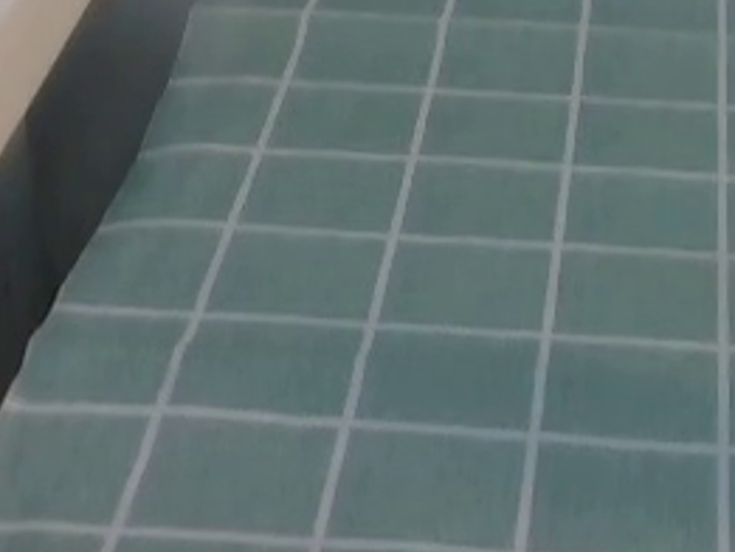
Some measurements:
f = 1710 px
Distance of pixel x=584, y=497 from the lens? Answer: 42.1 centimeters
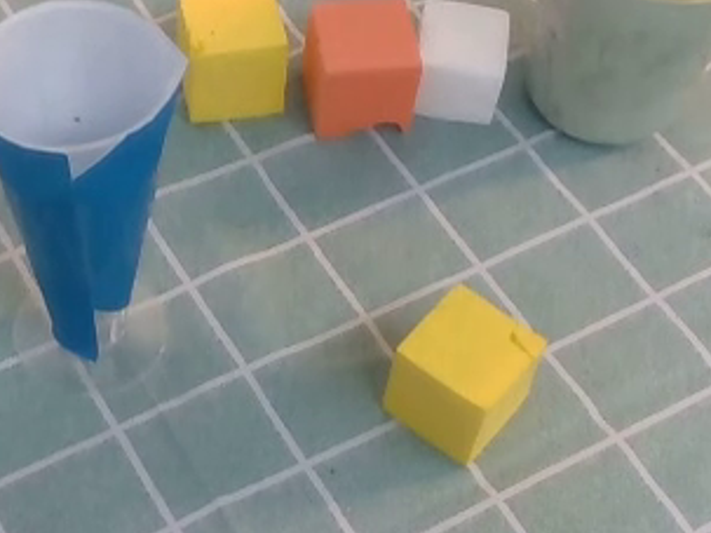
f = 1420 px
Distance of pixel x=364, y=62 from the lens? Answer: 51.5 centimeters
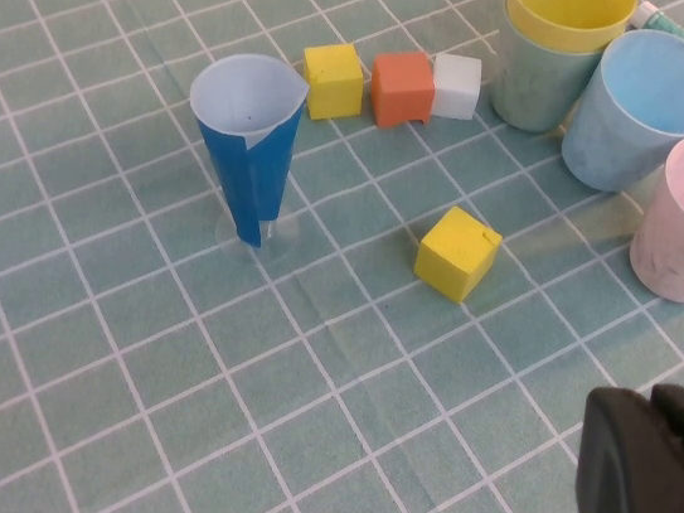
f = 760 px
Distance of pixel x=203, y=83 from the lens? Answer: 38.1 centimeters
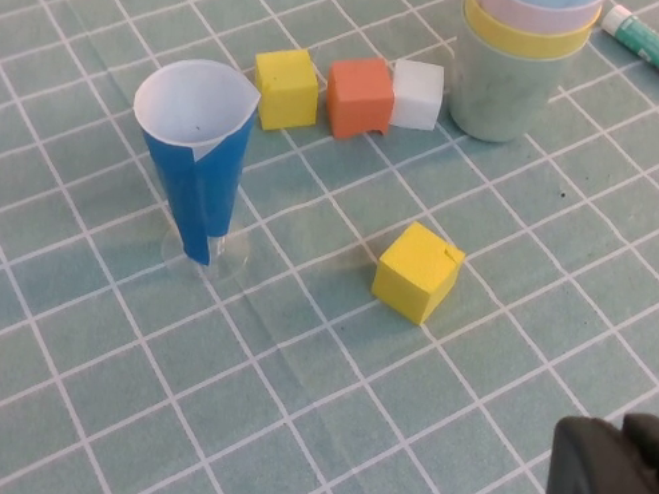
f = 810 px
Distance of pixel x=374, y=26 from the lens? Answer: 60.8 centimeters
